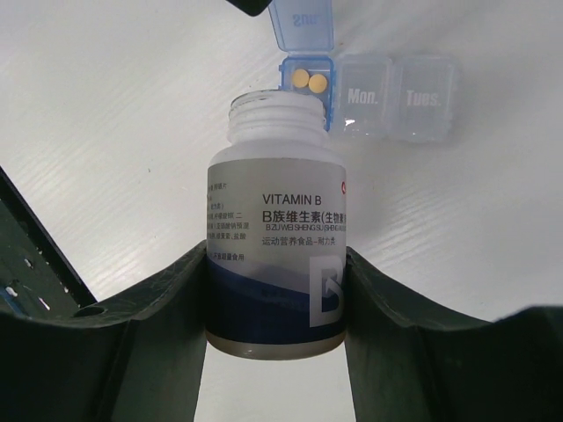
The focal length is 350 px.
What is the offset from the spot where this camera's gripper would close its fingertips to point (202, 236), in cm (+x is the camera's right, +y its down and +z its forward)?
(-5.3, 0.0, 8.9)

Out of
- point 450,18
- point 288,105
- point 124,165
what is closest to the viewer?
point 288,105

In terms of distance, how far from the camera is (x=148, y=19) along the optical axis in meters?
0.206

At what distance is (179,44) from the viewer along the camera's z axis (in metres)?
0.206

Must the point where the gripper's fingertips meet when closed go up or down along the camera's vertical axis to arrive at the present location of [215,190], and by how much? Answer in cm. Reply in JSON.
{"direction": "up", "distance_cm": 2.5}

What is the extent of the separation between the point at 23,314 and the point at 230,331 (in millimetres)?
293

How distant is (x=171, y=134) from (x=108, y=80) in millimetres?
55

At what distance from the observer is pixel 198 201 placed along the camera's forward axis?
232 millimetres

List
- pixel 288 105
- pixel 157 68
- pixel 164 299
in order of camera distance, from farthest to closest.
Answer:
pixel 157 68 > pixel 288 105 > pixel 164 299

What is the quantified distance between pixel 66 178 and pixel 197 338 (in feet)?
0.657

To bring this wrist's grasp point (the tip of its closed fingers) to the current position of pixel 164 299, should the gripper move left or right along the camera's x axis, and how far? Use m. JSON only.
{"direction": "left", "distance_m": 0.028}

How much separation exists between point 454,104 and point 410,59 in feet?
0.127

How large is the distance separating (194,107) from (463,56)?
153 mm

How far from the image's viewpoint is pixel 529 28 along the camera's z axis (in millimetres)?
165

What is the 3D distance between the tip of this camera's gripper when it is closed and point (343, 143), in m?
0.085

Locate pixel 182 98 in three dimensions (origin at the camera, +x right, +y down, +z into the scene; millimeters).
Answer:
(-63, -70, 214)

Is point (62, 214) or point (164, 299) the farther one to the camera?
point (62, 214)

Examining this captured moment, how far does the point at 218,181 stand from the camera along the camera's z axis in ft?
0.364

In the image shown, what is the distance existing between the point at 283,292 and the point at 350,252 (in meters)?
0.040

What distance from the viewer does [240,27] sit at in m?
0.195

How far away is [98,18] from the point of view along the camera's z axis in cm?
21.3

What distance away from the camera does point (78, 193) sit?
0.253 meters

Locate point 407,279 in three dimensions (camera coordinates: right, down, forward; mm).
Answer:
(77, 42, 213)

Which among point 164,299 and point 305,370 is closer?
point 164,299

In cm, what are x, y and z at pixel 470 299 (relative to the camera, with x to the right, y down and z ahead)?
(11.4, 5.4, 20.7)

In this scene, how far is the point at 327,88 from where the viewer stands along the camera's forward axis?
174 millimetres

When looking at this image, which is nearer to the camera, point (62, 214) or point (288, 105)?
point (288, 105)
